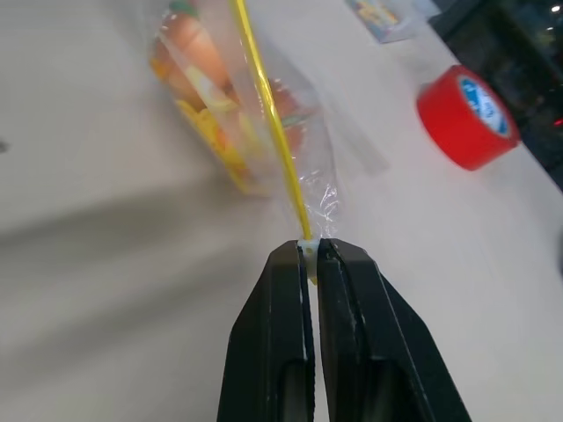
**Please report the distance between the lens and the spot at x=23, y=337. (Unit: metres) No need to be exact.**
The depth is 0.11 metres.

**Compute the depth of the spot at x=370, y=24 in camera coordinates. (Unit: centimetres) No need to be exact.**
41 centimetres or so.

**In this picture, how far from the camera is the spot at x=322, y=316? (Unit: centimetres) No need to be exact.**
Its depth is about 7 centimetres.

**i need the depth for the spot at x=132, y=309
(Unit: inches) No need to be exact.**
Estimated at 5 inches.

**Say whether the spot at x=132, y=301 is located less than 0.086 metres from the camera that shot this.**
nope

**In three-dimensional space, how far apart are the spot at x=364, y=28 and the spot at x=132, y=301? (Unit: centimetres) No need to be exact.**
About 41 centimetres apart.

